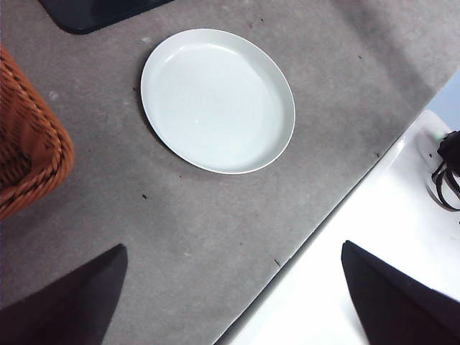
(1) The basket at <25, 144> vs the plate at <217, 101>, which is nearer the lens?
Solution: basket
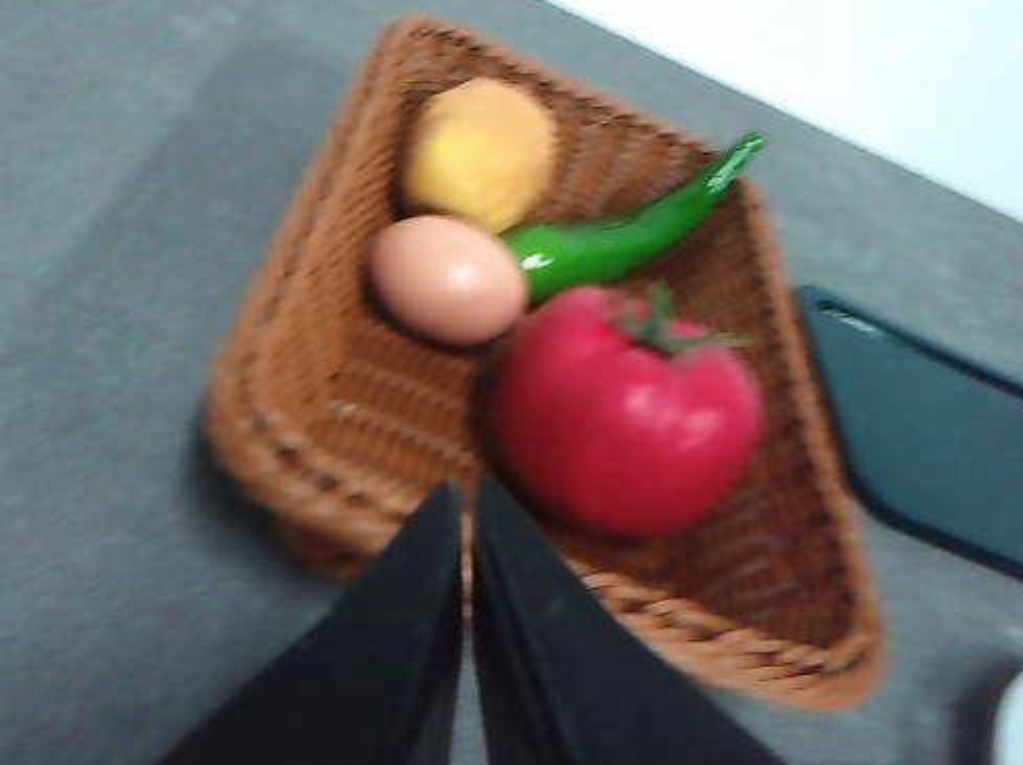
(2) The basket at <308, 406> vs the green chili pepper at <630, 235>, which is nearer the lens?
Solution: basket
